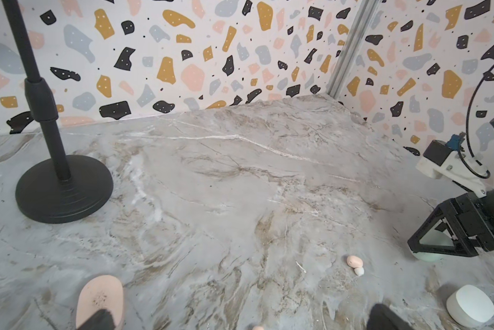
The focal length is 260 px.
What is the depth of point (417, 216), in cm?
48.1
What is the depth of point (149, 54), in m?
0.496
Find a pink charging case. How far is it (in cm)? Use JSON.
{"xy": [99, 299], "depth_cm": 25.2}
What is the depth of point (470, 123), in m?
0.610
